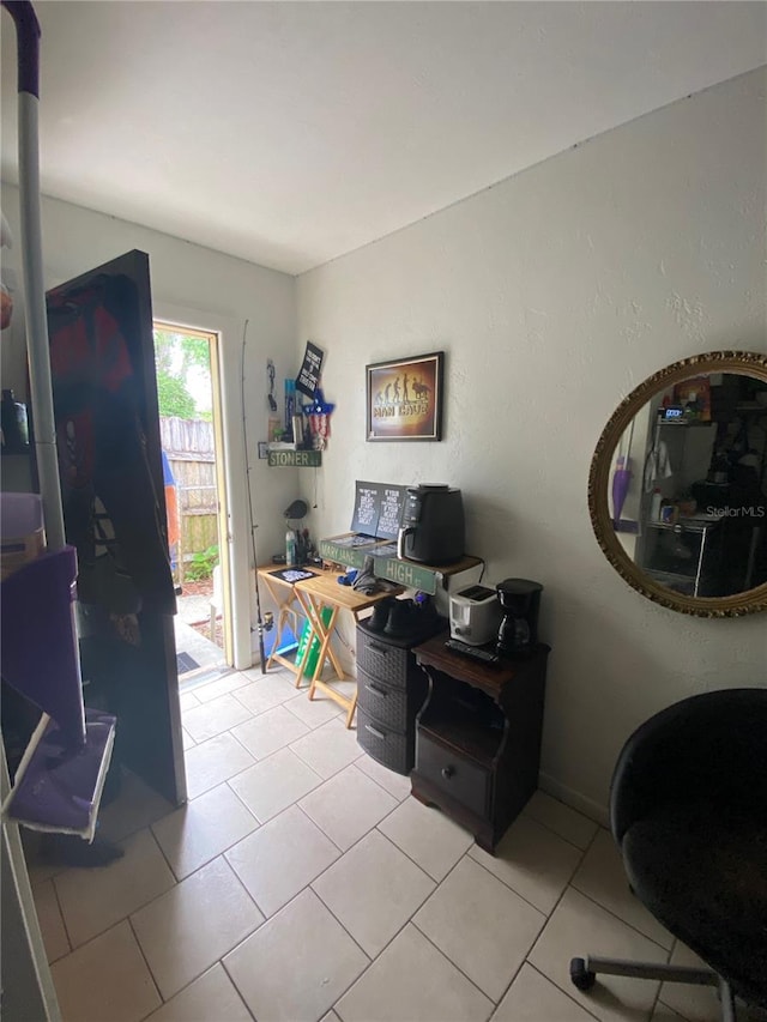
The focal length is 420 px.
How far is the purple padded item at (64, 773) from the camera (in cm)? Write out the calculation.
Opposite edges: (91, 713), (64, 835)
Actual size ≈ 19.0 cm
Size in the image = √((91 − 64)² + (835 − 713)²) = 125 px
Depth = focal length × actual size ÷ size in the image = 420 × 19.0 ÷ 125 = 63.8 cm
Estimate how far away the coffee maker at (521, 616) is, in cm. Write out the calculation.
Opposite edges: (518, 578), (518, 654)
Actual size ≈ 29.2 cm
Size in the image = 654 − 578 = 76 px
Depth = focal length × actual size ÷ size in the image = 420 × 29.2 ÷ 76 = 161.4 cm
